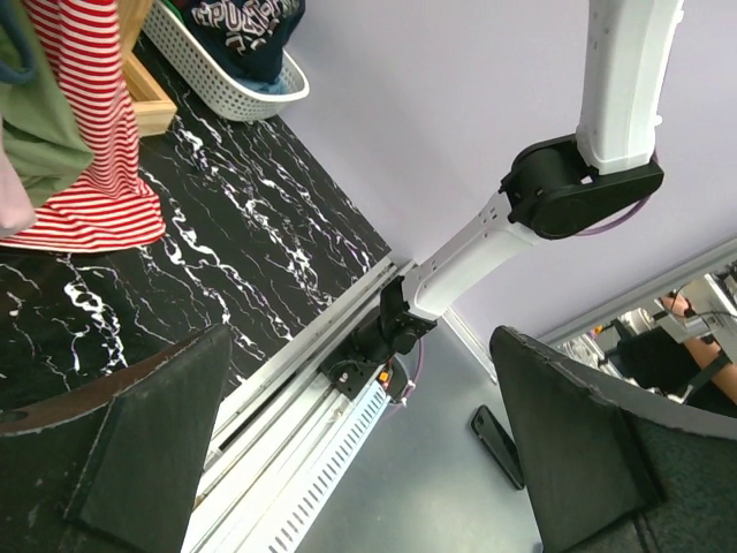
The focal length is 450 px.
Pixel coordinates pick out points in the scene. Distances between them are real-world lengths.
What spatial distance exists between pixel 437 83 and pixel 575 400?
2.661 ft

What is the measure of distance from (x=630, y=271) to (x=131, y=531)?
34.97 inches

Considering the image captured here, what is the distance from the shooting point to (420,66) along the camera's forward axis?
2.637ft

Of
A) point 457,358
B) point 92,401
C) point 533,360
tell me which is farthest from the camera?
point 457,358

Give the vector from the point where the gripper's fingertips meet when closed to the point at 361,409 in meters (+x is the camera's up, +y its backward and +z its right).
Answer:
(-0.168, -0.502, -0.011)

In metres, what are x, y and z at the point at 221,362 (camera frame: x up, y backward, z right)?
(-0.025, -0.137, -0.045)

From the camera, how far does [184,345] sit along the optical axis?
12.2 centimetres

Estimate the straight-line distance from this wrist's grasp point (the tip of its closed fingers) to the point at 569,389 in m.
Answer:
0.07

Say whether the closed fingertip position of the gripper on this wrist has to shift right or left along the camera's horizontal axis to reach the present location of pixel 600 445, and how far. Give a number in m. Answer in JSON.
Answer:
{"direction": "right", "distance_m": 0.044}

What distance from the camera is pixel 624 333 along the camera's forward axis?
1490 millimetres

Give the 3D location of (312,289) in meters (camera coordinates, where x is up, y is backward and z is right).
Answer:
(-0.014, -0.721, -0.092)

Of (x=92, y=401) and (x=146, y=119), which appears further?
(x=146, y=119)

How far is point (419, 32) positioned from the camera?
78.3cm

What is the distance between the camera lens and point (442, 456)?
0.71 meters

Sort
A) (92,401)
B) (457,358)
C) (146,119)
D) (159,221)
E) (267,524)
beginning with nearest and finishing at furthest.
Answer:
(92,401) → (267,524) → (159,221) → (146,119) → (457,358)

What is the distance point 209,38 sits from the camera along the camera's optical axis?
28.70 inches

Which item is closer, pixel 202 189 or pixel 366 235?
pixel 202 189

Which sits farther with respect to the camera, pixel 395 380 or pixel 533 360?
pixel 395 380

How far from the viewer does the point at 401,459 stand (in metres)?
0.65

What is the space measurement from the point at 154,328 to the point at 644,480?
52.6 centimetres

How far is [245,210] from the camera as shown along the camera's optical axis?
0.71 metres

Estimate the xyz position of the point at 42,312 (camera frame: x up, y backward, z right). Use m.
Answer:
(-0.032, -0.439, -0.325)

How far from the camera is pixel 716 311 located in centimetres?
89.5

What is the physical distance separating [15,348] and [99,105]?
9.32 inches

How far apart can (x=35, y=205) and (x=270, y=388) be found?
0.33 m

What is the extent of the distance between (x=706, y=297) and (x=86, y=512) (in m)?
1.10

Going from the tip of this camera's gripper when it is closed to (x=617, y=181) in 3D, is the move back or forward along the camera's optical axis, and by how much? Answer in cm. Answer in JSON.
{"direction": "forward", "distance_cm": 26.9}
